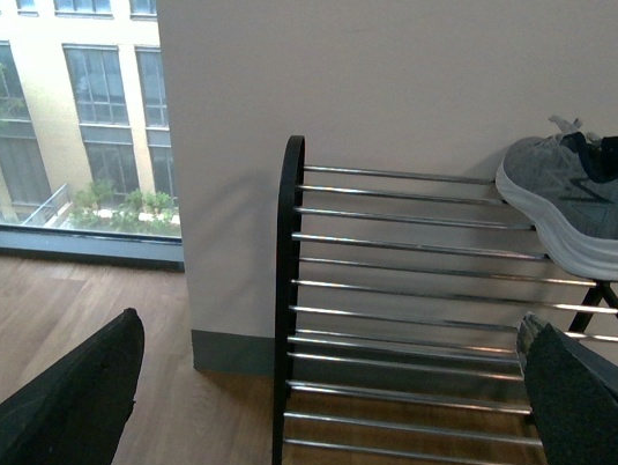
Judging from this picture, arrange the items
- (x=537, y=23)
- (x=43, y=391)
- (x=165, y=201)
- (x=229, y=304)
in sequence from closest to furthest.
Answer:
(x=43, y=391) < (x=537, y=23) < (x=229, y=304) < (x=165, y=201)

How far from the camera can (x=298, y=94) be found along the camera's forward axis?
1.915ft

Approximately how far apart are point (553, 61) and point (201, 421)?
2.533 ft

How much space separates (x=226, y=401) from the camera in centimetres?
85.7

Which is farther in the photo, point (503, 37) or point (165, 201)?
point (165, 201)

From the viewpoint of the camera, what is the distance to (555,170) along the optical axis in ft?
1.54

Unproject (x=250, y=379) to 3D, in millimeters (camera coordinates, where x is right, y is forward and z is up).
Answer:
(-116, 899, -288)

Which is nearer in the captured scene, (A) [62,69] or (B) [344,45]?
(B) [344,45]

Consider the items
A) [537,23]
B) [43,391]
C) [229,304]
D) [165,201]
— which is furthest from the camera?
[165,201]

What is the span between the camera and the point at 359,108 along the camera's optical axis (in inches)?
23.10

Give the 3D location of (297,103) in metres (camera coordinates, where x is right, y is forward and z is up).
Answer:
(-0.015, 0.590, 0.165)

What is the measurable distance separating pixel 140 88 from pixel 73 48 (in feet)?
0.51

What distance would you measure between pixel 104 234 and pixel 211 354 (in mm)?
549

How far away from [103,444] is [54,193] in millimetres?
1258

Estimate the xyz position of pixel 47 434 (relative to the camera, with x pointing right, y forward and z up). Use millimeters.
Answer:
(-38, 65, -29)

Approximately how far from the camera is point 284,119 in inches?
23.74

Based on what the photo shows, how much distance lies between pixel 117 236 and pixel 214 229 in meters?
0.65

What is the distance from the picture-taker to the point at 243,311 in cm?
83.0

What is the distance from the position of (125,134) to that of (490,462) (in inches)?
38.97

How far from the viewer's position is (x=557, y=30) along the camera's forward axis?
52.6 centimetres

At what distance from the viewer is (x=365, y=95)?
57.9 centimetres

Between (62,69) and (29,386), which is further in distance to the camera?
(62,69)

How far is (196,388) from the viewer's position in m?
0.88
